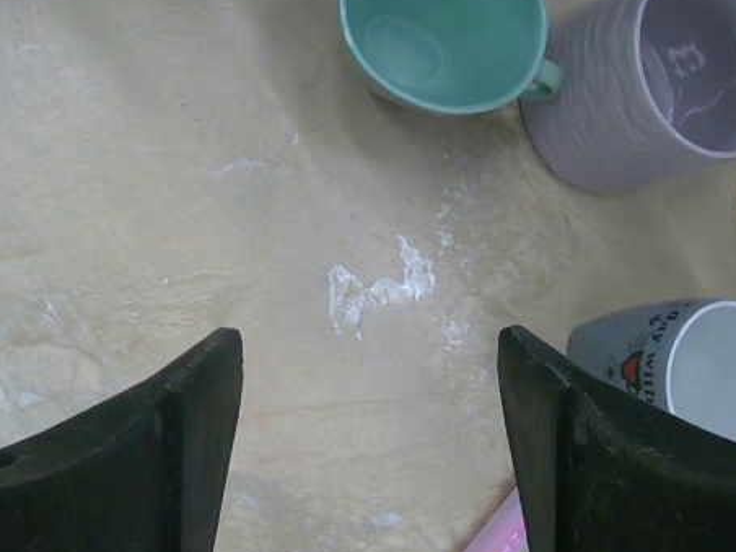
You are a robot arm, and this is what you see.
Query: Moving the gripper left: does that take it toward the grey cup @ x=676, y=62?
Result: nope
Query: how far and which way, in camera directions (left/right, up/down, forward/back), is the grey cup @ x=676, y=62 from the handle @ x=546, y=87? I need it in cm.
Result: right: 8.3, up: 2.6, forward: 4.2
